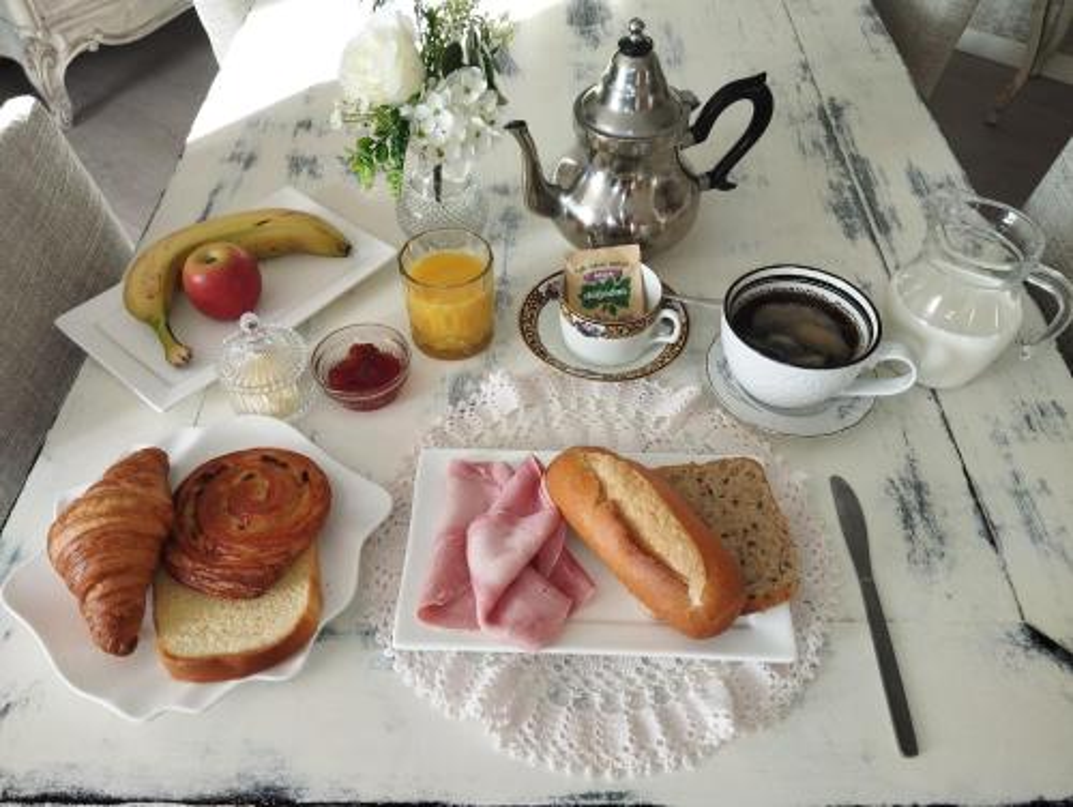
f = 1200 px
Input: Out of the butter knife near (874, 612) and the yellow banana near (232, 228), which one is the farther away?
Output: The yellow banana.
Input: Could you tell me the width of the lace doily near (601, 687)?
Output: About 10.9 inches.
Input: Whats the length of the silver teapot near (636, 153)
Output: About 7.9 inches.
Input: How long does the white rectangular serving plate near (595, 617) measure from end to end?
Output: About 10.0 inches.
Input: ok so the croissant near (114, 546) and the silver teapot near (636, 153), which one is further away from the camera in this shot
Output: The silver teapot.
Input: In the real world, how wide is the croissant near (114, 546)?
Output: About 2.8 inches.
